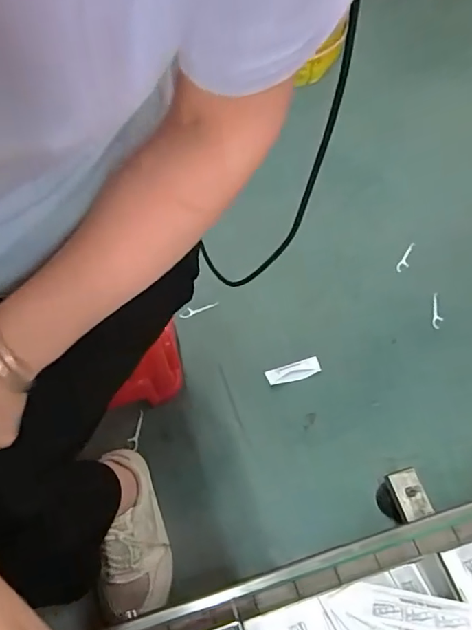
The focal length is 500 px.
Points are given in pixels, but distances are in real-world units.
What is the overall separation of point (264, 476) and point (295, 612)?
406 millimetres

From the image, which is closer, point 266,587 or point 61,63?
point 61,63

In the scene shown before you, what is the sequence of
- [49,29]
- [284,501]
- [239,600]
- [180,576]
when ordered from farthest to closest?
[284,501] > [180,576] > [239,600] > [49,29]

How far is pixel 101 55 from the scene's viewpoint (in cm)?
23.7

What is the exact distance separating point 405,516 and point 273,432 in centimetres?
23.1

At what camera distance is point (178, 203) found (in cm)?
33.5

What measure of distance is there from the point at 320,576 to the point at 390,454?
1.318ft

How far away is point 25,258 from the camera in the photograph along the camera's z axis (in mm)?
388

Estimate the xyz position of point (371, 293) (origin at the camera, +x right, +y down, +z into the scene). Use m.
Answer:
(0.250, -0.028, 0.970)

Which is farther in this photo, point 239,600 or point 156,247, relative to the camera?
point 239,600

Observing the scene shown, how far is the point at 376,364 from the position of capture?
0.880 meters

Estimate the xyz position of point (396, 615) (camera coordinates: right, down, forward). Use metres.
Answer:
(0.113, 0.214, 0.328)

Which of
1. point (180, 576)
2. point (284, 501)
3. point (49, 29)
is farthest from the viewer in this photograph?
point (284, 501)

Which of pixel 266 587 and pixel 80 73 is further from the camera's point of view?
pixel 266 587

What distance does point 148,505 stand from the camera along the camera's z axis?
0.657 m

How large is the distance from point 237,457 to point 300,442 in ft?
0.343

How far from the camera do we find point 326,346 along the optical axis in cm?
88.3

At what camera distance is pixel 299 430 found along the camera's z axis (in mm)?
797

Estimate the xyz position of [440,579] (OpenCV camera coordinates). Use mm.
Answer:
(165, 215, 381)

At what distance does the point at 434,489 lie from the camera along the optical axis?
2.420ft

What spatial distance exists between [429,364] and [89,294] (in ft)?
2.312

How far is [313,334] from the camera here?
89.8 cm

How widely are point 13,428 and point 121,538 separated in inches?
13.54
